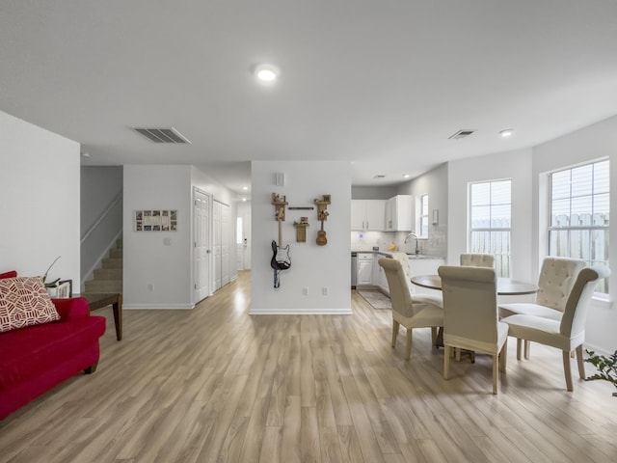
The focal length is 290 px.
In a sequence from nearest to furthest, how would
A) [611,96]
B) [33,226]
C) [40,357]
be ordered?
[40,357], [611,96], [33,226]

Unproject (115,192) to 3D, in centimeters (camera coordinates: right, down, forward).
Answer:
(-414, -84, 627)

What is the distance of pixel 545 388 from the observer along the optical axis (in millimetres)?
2443

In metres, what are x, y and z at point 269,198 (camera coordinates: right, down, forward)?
(-0.63, -0.54, 4.71)

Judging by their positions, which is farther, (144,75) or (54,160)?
(54,160)

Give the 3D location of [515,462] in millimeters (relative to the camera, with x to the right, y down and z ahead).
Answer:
(1169, 1305, 1652)

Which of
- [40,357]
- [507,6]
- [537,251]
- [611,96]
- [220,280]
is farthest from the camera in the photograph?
[220,280]

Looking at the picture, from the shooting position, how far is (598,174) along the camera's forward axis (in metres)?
3.35

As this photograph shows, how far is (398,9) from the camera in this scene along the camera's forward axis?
1560 mm

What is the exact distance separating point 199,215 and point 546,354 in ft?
17.9

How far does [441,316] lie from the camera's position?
117 inches

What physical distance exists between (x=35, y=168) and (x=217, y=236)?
3.70 meters

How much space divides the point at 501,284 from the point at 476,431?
1797 millimetres

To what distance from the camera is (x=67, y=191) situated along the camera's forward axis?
12.0ft

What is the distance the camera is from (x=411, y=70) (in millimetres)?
2154

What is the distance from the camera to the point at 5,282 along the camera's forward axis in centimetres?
247

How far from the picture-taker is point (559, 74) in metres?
2.20

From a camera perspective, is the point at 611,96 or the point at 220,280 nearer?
the point at 611,96

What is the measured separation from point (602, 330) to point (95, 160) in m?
7.19

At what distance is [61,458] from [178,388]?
0.85m

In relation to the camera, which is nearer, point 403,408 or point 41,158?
point 403,408

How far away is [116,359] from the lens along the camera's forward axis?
120 inches

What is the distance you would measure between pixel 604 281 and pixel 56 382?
5.43m
